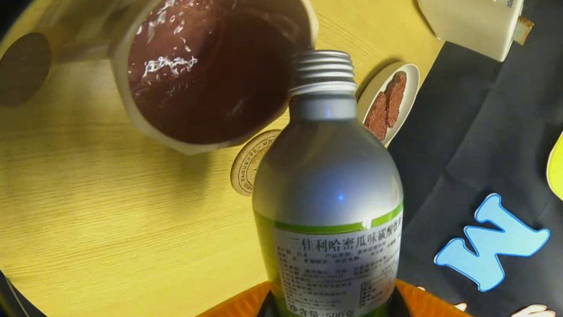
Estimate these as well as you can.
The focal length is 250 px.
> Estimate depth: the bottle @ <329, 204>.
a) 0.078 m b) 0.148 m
a
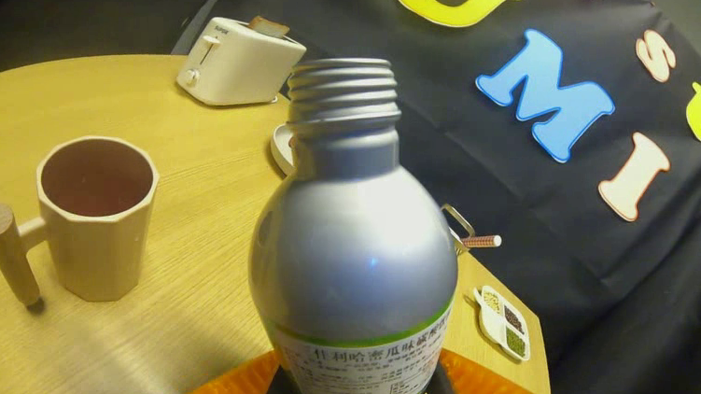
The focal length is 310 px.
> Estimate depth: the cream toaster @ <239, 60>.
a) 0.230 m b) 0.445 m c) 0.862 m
b
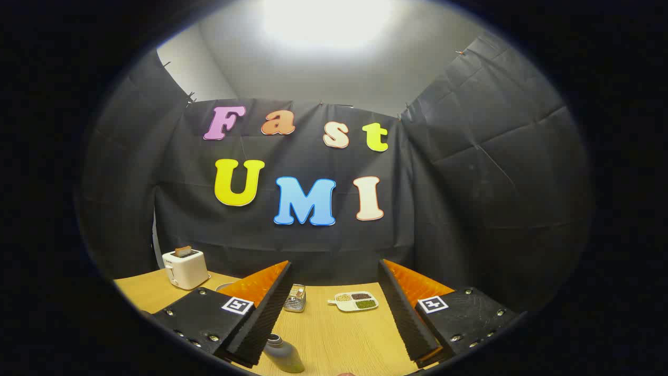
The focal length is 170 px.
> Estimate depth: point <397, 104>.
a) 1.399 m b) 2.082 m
b
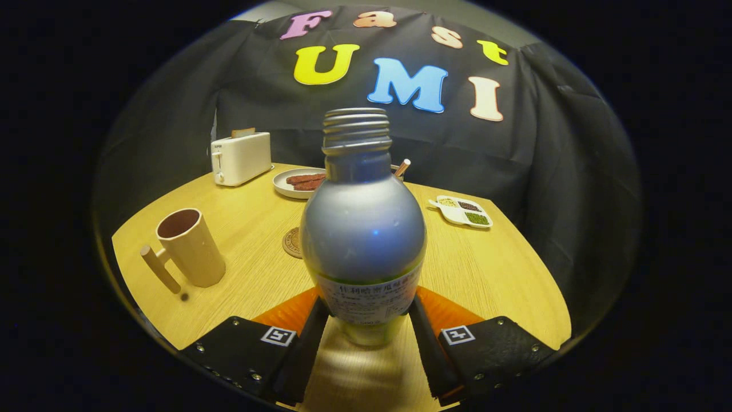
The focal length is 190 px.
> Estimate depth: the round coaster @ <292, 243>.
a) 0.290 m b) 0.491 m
a
